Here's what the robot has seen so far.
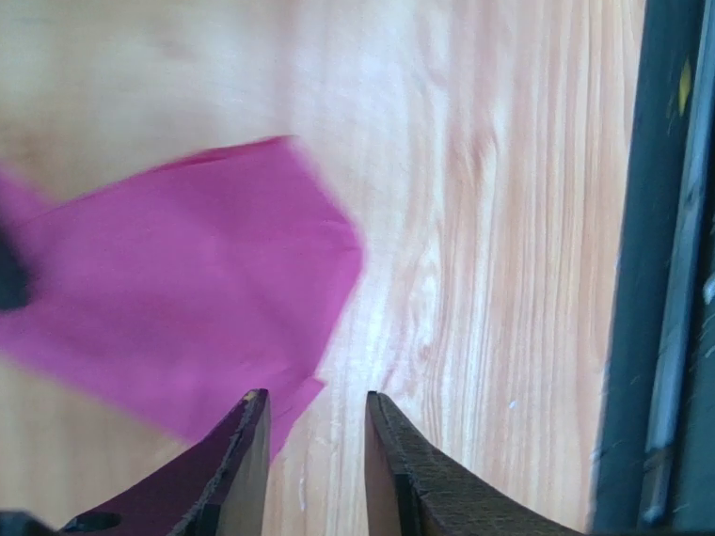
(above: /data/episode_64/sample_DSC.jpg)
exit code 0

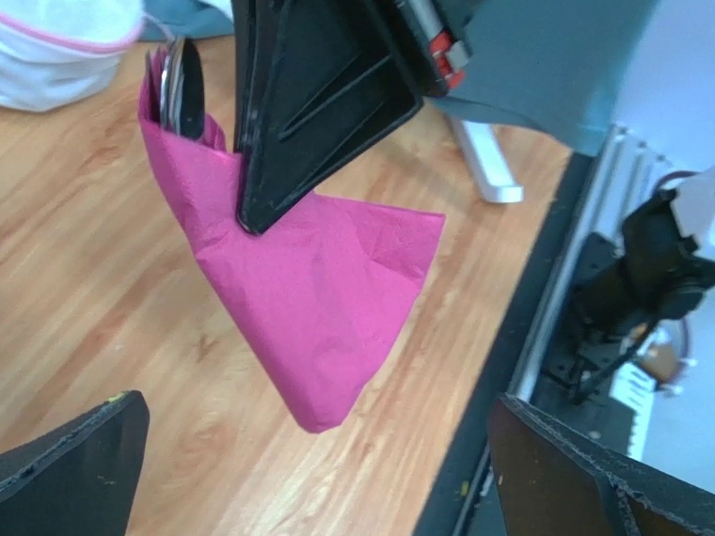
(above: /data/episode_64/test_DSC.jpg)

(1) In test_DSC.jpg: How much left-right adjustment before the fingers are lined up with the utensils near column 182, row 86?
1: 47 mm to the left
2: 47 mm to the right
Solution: 1
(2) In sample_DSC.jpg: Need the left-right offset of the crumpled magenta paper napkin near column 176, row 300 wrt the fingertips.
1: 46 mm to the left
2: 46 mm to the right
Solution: 1
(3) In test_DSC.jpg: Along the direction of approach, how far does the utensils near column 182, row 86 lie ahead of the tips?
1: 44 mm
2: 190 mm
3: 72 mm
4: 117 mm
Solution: 4
